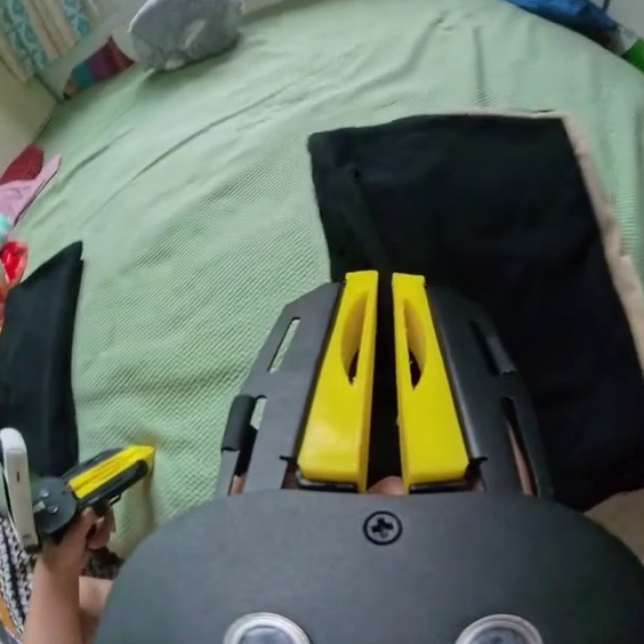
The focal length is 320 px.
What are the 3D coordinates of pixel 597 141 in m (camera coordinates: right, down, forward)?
(0.375, -0.250, 0.282)

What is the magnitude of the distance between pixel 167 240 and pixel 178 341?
0.523 feet

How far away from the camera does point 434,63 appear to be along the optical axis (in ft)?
1.41

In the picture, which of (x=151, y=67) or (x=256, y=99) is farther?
(x=151, y=67)

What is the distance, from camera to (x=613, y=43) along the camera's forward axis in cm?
36.6

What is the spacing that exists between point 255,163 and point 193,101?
0.38 m

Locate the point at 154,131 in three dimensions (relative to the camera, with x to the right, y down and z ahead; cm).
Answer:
(-39.2, -39.6, 58.9)

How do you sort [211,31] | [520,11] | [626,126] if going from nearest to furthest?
[626,126] < [520,11] < [211,31]

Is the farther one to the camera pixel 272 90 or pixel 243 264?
pixel 272 90

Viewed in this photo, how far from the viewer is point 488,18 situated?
0.46 m

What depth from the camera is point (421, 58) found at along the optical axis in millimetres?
445

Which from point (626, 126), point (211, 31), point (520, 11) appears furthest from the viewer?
point (211, 31)

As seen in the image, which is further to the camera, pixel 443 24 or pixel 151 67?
pixel 151 67

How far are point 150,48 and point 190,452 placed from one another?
1.05 m

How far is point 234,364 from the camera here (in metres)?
0.34

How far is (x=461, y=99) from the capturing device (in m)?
0.38

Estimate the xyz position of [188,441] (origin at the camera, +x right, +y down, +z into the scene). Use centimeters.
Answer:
(-14.9, 13.0, 33.1)

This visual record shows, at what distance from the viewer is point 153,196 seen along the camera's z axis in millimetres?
484

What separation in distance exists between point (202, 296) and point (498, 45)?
70.9 cm

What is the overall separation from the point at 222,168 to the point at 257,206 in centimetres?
12.0

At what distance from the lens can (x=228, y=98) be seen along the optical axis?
0.56 m

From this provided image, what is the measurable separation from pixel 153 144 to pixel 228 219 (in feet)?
1.16

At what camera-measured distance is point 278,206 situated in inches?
15.50
